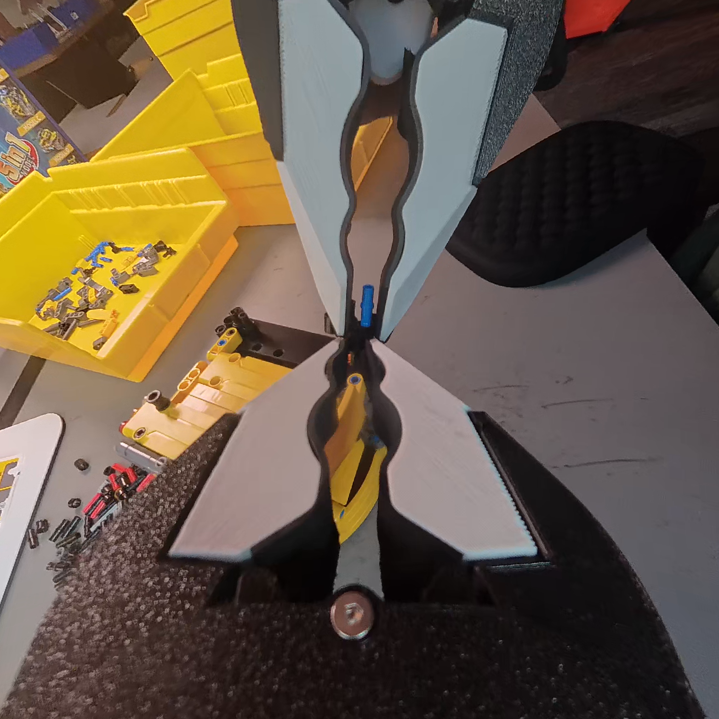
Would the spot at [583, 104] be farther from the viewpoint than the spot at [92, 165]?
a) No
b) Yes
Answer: b
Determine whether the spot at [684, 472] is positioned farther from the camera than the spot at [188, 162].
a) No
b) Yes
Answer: a
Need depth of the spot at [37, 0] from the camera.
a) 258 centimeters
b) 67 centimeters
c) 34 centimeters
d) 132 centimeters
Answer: a
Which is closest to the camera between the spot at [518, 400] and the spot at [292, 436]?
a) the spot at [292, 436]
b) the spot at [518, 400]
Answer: a
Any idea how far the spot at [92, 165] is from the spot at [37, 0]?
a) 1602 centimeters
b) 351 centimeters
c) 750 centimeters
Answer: b
